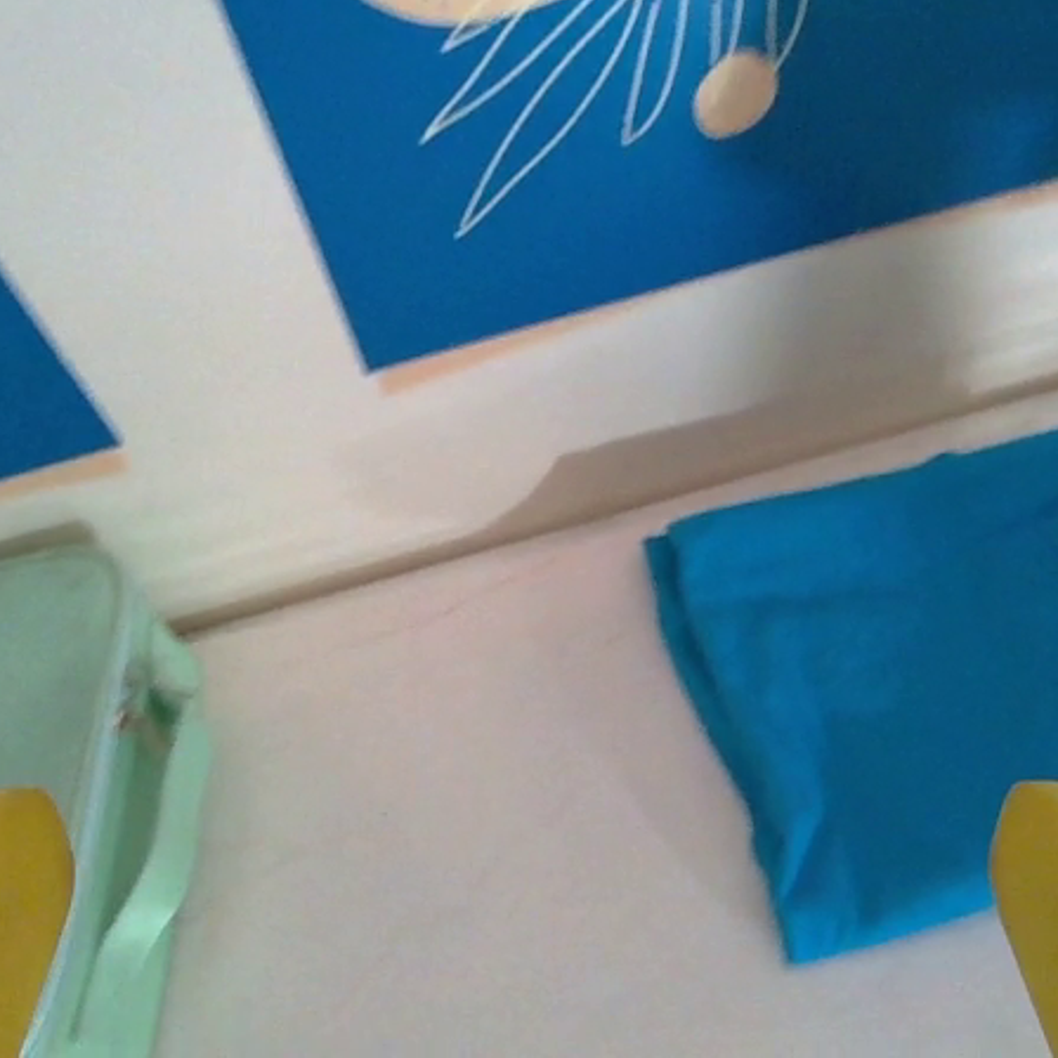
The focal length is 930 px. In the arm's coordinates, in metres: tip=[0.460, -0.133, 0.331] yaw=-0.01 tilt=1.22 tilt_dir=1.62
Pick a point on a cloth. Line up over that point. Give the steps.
Cloth: at (922, 638)
Spot straight below the gripper: below the picture
Gap right in the picture ≈ 0.134 m
Gap up in the picture ≈ 0.202 m
Picture right, in the arm's axes = (cos(yaw), sin(yaw)) = (cos(-0.01), sin(-0.01)) = (1.000, -0.010)
Picture up, in the arm's axes = (-sin(yaw), cos(yaw)) = (0.010, 1.000)
Move = gap right × picture right + gap up × picture up = 0.134 × (1.000, -0.010) + 0.202 × (0.010, 1.000) = (0.136, 0.201) m
Goal = tip + move = (0.460, -0.133) + (0.136, 0.201) = (0.596, 0.068) m
Length of the move = √(0.136² + 0.201²) = 0.243 m
Lined up before moving (within 0.02 m)? 0.243 ≥ 0.02, so no
